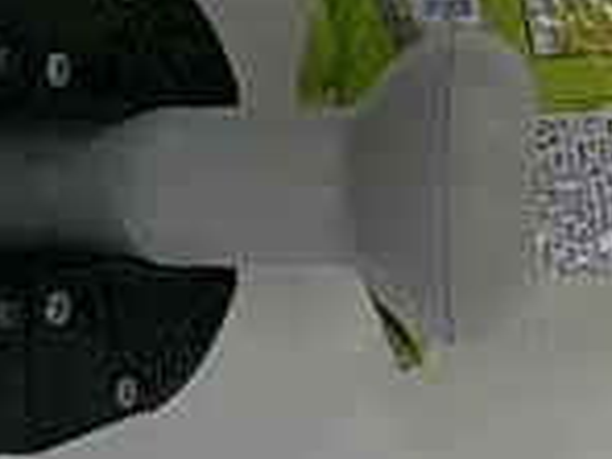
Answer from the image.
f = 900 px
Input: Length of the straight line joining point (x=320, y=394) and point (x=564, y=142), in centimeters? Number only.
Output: 10.9
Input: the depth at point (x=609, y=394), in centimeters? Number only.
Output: 30.4
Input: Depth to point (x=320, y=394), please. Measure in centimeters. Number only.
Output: 29.0
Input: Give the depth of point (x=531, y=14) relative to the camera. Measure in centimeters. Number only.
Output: 26.1
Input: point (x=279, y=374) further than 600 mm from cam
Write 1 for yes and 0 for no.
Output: 0
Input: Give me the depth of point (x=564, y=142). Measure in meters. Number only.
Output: 0.252
